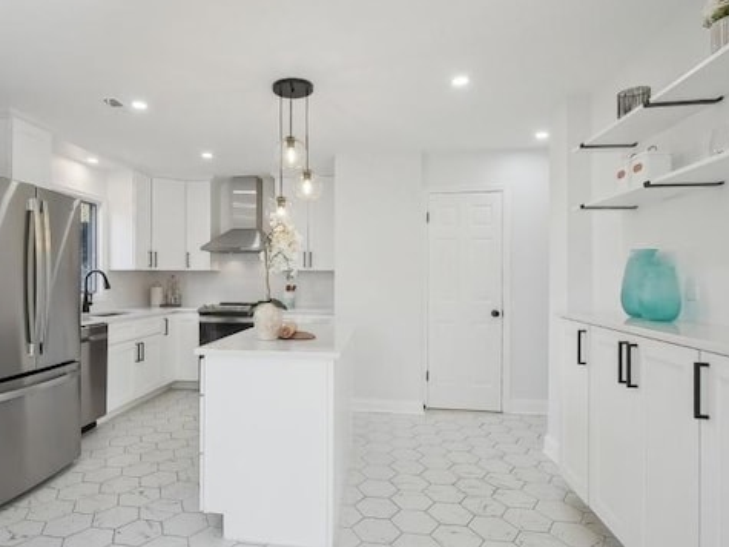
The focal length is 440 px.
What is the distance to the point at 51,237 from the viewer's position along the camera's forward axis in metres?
2.57

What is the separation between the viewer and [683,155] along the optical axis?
2.23 m

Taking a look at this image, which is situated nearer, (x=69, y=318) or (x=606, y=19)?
(x=606, y=19)

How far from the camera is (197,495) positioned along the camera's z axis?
8.21ft

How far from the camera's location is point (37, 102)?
2795 millimetres

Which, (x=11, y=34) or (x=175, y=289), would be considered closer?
(x=11, y=34)

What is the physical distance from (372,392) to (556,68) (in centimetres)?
298

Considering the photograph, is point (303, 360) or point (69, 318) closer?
point (303, 360)

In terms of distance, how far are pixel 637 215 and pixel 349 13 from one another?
1.85 metres

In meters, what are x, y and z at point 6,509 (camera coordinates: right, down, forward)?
(-1.98, 1.30, 2.23)

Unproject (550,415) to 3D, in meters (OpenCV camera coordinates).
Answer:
(1.32, 1.03, 3.34)

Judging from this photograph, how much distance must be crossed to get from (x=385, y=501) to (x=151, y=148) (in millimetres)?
3502

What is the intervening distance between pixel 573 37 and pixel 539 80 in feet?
1.58

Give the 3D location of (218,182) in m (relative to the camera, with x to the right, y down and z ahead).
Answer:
(-1.74, -1.08, 5.13)

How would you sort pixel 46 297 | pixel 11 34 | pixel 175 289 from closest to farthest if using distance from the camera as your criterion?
pixel 11 34 → pixel 46 297 → pixel 175 289

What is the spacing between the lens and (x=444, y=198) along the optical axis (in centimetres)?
444

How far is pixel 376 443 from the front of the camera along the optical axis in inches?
136

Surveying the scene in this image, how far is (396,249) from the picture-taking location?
4288 mm

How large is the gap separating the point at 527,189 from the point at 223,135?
9.19ft

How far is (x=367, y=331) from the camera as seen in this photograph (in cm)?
428

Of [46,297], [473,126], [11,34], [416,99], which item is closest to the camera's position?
[11,34]

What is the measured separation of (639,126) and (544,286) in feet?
7.27

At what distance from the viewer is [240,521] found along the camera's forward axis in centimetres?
206
